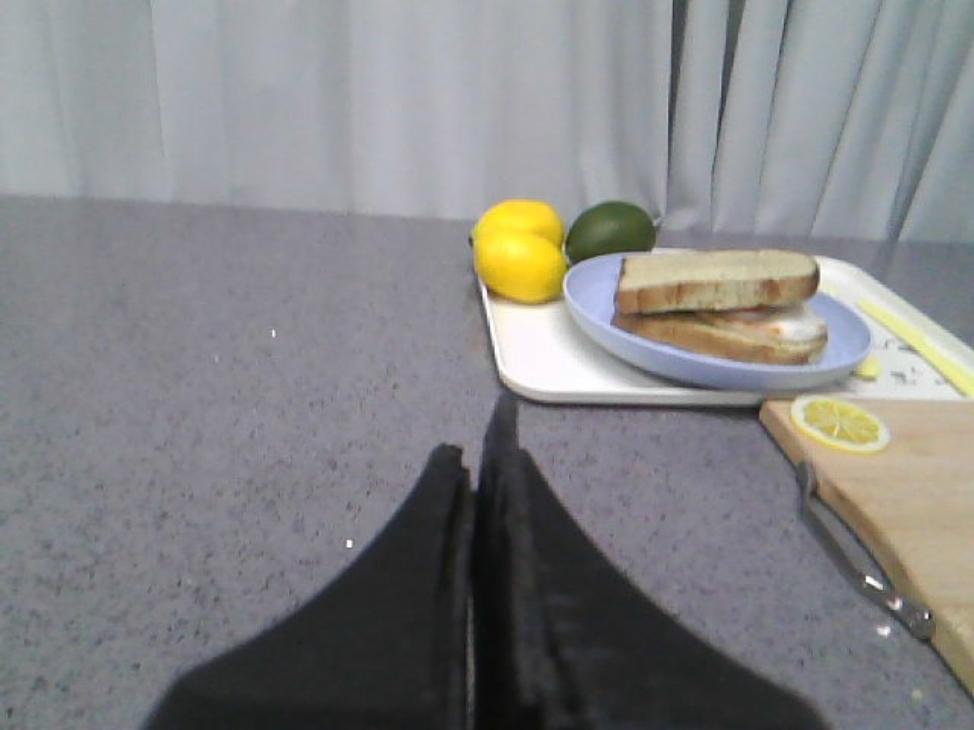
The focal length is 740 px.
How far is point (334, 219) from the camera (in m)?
0.772
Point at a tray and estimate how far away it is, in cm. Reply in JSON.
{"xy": [545, 358], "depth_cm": 54.3}
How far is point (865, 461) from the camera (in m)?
0.434
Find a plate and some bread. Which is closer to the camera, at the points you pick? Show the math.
Plate: pixel (589, 282), depth ≈ 61.6 cm
Bread: pixel (769, 277), depth ≈ 52.5 cm
Comparison: 52.5 < 61.6
Closer to the camera: bread
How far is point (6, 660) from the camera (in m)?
0.286
